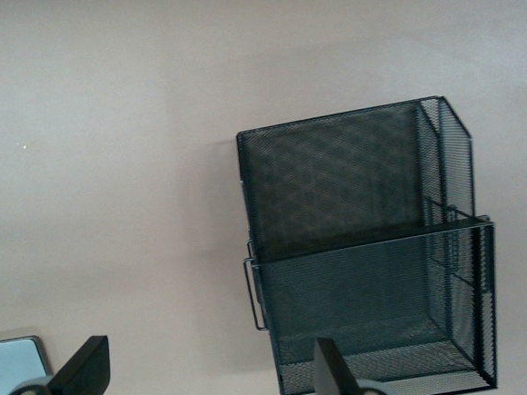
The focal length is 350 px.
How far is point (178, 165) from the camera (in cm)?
49.9
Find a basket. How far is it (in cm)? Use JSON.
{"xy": [372, 258], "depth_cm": 52.0}
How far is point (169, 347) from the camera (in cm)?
56.6
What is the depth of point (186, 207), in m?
0.512
